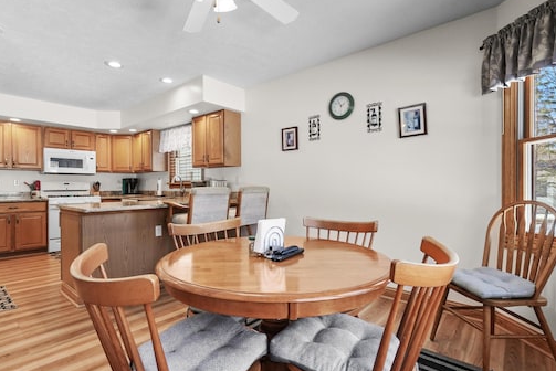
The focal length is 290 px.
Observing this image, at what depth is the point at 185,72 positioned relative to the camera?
138 inches

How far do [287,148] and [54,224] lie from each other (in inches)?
157

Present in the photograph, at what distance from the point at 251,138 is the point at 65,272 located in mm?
2622

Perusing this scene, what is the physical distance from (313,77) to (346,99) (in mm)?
548

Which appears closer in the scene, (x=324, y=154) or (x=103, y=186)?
(x=324, y=154)

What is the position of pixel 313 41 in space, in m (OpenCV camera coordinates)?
(0.33, -1.38, 2.80)

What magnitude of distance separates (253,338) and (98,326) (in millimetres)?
550

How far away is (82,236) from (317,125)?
102 inches

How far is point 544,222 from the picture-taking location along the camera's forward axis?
1766mm

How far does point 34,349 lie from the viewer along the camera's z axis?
1876mm

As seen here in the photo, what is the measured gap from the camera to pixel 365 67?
2.99 metres

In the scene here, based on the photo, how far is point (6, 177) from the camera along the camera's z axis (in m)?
4.64

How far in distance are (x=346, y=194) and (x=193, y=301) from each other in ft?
7.80

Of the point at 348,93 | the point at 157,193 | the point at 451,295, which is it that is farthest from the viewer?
the point at 157,193

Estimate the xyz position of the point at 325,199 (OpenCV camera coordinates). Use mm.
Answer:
(531, 155, 3304)

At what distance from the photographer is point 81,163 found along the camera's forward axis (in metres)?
5.09

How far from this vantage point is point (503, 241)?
206 centimetres

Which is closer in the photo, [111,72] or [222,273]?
[222,273]

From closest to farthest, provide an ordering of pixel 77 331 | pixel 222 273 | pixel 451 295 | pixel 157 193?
pixel 222 273 < pixel 77 331 < pixel 451 295 < pixel 157 193

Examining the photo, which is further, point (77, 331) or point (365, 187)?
point (365, 187)

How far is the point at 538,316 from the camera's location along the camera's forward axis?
163cm

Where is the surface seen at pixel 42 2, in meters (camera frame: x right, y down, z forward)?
(-1.73, -1.35, 2.10)

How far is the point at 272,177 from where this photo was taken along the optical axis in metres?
3.84
